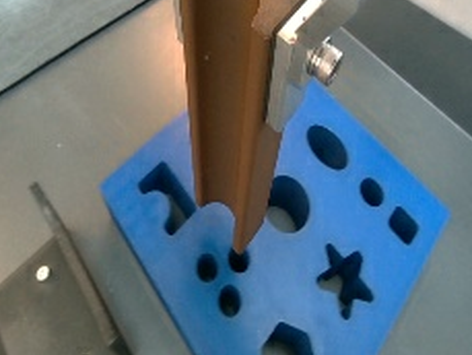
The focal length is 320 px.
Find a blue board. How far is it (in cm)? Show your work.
Location: (351, 217)
Endpoints: (180, 330), (384, 150)
Apparent size = √((384 - 180)² + (330 - 150)²) = 272 px
Actual size ≈ 22.8 cm
Depth = focal length × actual size / apparent size = 320 × 22.8 / 272 = 26.8 cm
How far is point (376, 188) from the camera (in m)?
0.304
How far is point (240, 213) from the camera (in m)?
0.181
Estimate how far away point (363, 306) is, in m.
0.250
